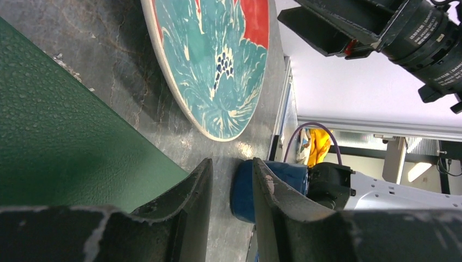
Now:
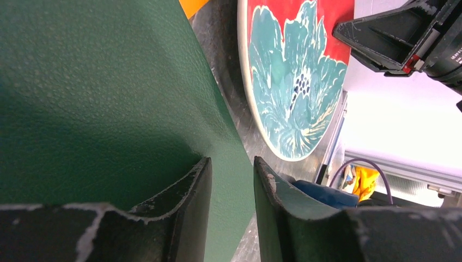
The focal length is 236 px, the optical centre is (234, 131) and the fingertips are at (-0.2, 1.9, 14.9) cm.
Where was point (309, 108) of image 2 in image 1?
[234, 90]
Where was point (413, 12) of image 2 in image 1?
out of view
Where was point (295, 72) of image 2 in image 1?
[215, 49]
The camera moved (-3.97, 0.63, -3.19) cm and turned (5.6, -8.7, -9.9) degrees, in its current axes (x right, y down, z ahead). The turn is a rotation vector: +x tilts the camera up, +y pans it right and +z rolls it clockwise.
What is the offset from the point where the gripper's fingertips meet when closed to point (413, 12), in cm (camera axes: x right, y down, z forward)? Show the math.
Same point in image 1: out of view, so can't triangulate
Depth by eye ≈ 24.6 cm
Right of the camera ≈ 18.8 cm
Down from the camera ≈ -12.6 cm
Offset = (right, down, depth) - fingertips = (18.8, -12.6, 24.6) - (-0.2, 1.9, 14.9) = (19.0, -14.5, 9.7) cm
Would the fingertips close on that exact spot? no
